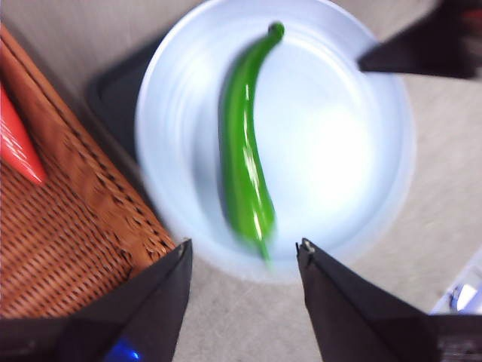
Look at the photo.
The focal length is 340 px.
I need to move sideways to line up with the pepper @ [235, 161], and the move is 0.4 inches left.
The arm's lateral step to align the jaws with the pale plate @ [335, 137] is 3.4 inches right.
The lateral offset of the wicker basket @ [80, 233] from the gripper fingertips is 5.5 inches left.
The distance from the camera to the pale plate is 13.1 inches.
The gripper's remaining advance to be level with the wicker basket is 5.5 inches.
